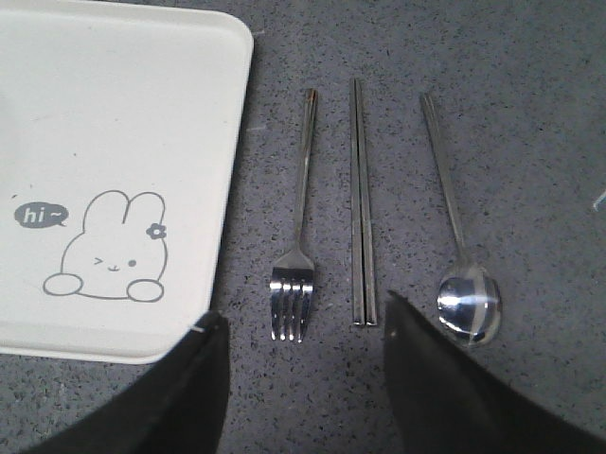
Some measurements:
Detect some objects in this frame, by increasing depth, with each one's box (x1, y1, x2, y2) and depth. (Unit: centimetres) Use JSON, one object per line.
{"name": "metal fork", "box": [270, 89, 318, 342], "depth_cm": 26.6}
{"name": "metal chopstick", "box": [350, 79, 377, 325], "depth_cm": 26.6}
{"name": "metal spoon", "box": [420, 94, 502, 346], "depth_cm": 27.0}
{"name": "white tray", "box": [0, 0, 253, 363], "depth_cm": 32.1}

